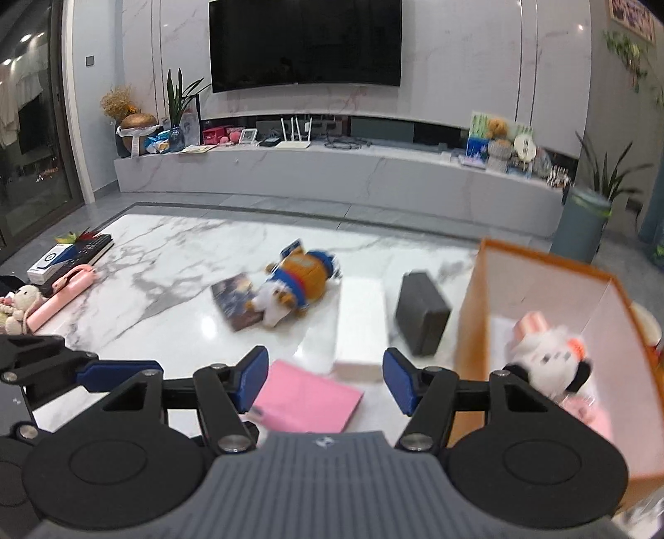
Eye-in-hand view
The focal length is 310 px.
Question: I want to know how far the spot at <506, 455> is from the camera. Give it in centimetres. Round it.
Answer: It's about 5 centimetres away.

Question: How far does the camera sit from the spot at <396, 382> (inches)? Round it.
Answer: I'd estimate 4 inches.

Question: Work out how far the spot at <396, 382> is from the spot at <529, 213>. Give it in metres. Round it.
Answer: Approximately 1.71 metres.

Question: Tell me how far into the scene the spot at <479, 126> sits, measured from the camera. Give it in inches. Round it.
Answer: Close to 56 inches.

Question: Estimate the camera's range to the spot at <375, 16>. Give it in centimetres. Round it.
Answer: Approximately 119 centimetres.

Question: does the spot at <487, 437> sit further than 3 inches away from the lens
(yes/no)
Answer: No

